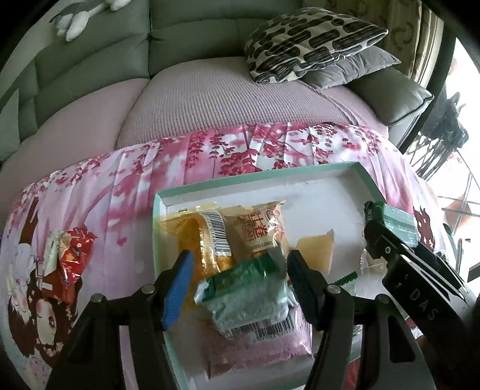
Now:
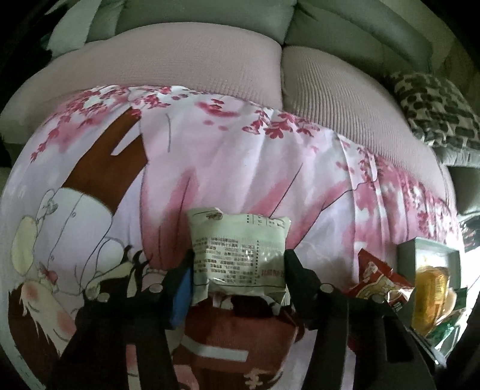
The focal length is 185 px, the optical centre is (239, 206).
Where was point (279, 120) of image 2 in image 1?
[85, 167]
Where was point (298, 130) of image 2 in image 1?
[93, 167]
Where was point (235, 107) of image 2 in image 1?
[70, 173]
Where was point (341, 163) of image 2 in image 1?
[113, 172]
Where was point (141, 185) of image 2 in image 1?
[36, 230]
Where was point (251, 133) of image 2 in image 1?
[68, 186]
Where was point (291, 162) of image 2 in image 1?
[81, 192]
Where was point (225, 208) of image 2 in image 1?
[56, 229]
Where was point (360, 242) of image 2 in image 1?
[114, 219]
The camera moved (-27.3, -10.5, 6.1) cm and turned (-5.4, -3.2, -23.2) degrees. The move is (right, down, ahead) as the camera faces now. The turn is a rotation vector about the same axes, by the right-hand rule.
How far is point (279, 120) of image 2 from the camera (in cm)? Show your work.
Match in image 1: (85, 167)
Lens distortion: too large to triangulate
Estimated depth ≈ 19.8 cm
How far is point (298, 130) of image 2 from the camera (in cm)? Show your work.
Match in image 1: (93, 167)
Lens distortion: too large to triangulate
Estimated depth ≈ 19.6 cm
